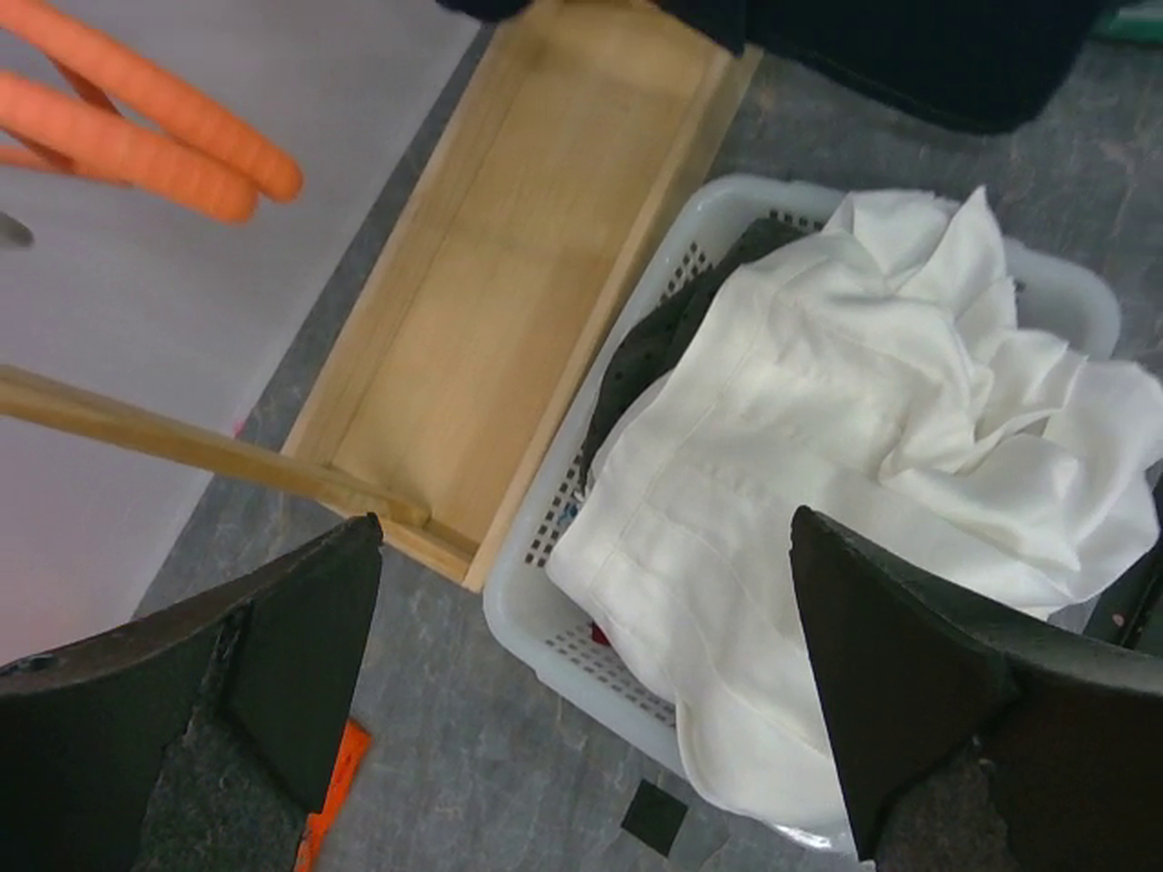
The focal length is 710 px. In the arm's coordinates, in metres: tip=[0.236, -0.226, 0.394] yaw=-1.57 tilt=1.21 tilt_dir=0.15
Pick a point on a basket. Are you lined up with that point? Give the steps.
Basket: at (1063, 300)
Going straight down, the gripper lands at: (753, 603)
Offset right in the image ≈ 0.171 m
Offset up in the image ≈ 0.162 m
Image right, in the arm's axes = (cos(yaw), sin(yaw)) = (cos(-1.57), sin(-1.57)) = (0.001, -1.000)
Image up, in the arm's axes = (-sin(yaw), cos(yaw)) = (1.000, 0.001)
Move = offset right · image right + offset up · image up = 0.171 · (0.001, -1.000) + 0.162 · (1.000, 0.001) = (0.162, -0.171) m
Target = tip + move = (0.236, -0.226) + (0.162, -0.171) = (0.398, -0.397) m
Distance to move = √(0.162² + (-0.171)²) = 0.236 m
Lined up (within 0.02 m)? 0.236 ≥ 0.02, so no
